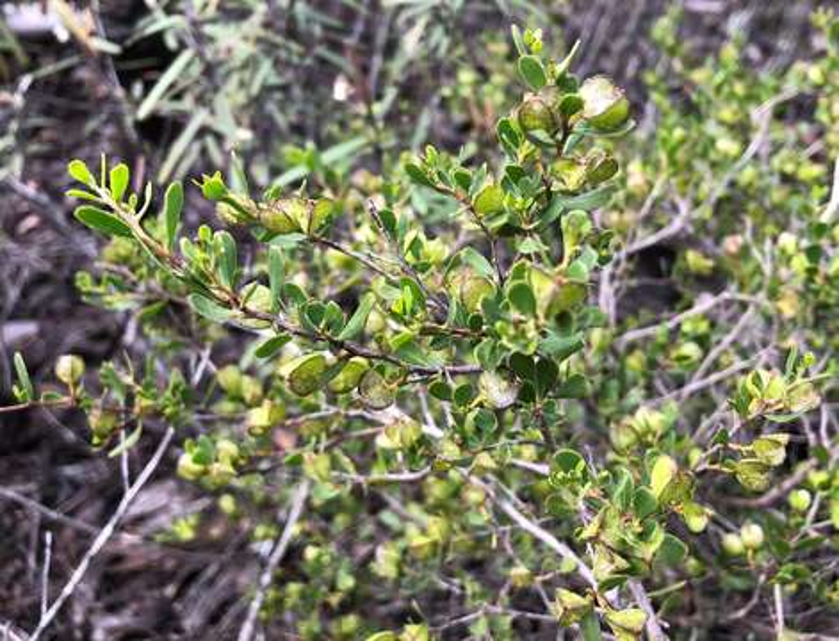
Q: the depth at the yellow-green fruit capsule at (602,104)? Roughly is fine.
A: 24 centimeters
